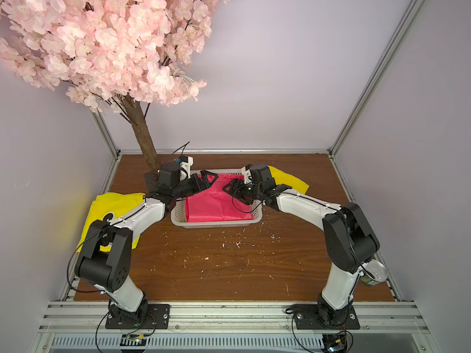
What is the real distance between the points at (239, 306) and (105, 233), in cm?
54.1
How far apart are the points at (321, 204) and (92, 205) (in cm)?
92.8
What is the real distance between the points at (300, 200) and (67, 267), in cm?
55.7
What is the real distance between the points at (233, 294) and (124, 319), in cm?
35.8
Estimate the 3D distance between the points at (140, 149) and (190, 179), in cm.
27.9
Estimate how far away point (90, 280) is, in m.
0.469
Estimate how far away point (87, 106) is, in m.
0.741
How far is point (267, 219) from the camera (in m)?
0.992
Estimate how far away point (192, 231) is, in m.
0.940
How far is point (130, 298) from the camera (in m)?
0.609
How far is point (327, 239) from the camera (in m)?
0.522
